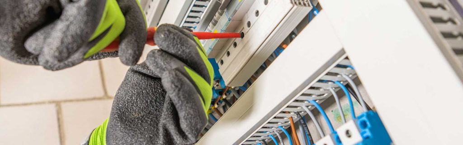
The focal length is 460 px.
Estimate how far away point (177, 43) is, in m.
0.56
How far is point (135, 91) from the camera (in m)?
0.66
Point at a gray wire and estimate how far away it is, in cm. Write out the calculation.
Pixel: (356, 91)
Edges: (344, 74), (367, 110)
Span in pixels = sqrt((367 - 344)^2 + (110 - 74)^2) = 43 px
True span: about 5.7 cm
Distance = focal length * true span / span in pixels = 460 * 5.7 / 43 = 61.0 cm
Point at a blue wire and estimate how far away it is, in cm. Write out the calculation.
Pixel: (348, 97)
Edges: (338, 80), (355, 118)
Span in pixels = sqrt((355 - 338)^2 + (118 - 80)^2) = 42 px
True span: about 5.5 cm
Distance = focal length * true span / span in pixels = 460 * 5.5 / 42 = 60.2 cm
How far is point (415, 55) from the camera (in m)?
0.49
